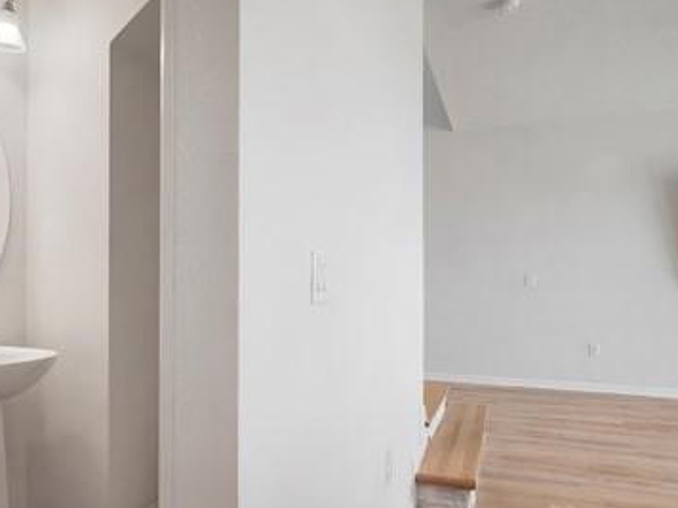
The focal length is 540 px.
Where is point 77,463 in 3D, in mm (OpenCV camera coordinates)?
(-1091, 872, 2093)

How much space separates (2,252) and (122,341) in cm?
60

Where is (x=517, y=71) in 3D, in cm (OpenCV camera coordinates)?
(131, -136, 438)

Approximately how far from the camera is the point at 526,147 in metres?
6.11

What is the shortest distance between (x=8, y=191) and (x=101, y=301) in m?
0.60

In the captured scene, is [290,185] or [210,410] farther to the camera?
[290,185]

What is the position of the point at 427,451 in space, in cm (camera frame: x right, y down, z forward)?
(48, 112, 306)

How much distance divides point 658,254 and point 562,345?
4.07 feet

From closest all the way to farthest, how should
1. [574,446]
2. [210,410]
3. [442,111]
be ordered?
[210,410]
[574,446]
[442,111]

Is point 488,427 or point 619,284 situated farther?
point 619,284

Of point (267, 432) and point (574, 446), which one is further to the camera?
point (574, 446)

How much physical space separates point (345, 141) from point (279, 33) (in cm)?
48

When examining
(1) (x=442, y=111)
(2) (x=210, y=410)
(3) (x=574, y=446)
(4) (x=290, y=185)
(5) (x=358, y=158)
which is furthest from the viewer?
(1) (x=442, y=111)

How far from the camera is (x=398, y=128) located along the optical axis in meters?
2.32

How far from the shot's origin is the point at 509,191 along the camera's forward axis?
6.14m

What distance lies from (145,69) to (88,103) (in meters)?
0.34

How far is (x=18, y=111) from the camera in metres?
2.21

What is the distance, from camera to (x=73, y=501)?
2.09m

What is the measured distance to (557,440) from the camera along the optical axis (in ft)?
13.1

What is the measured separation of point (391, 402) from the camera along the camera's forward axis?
2.09 meters

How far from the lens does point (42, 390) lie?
84.9 inches

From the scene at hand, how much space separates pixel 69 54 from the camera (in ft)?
7.26

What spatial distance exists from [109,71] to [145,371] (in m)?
1.27
